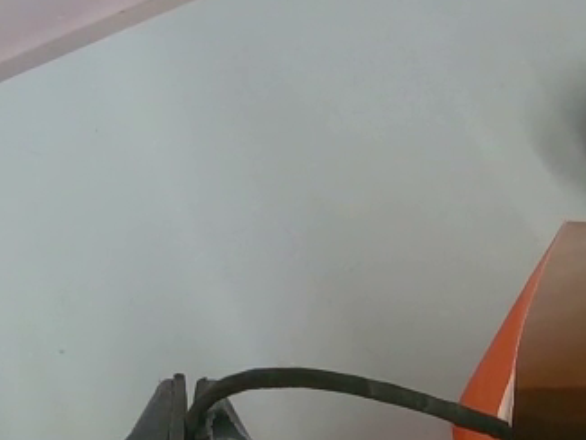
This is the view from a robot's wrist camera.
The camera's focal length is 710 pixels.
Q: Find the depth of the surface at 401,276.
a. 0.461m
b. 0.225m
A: a.
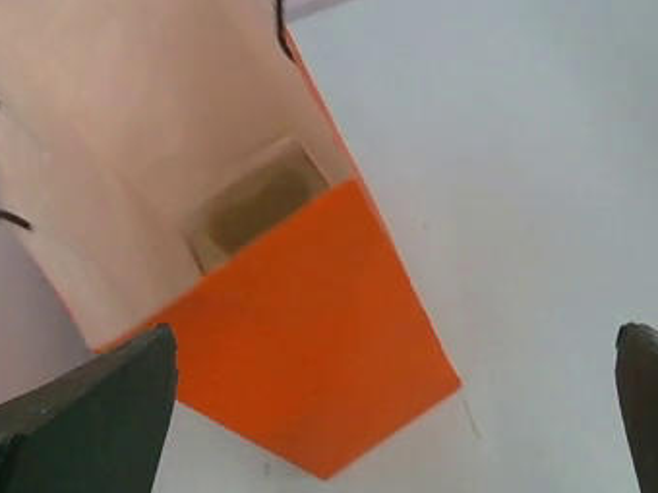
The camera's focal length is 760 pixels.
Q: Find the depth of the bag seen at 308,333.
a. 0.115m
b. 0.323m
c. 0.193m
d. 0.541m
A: b.
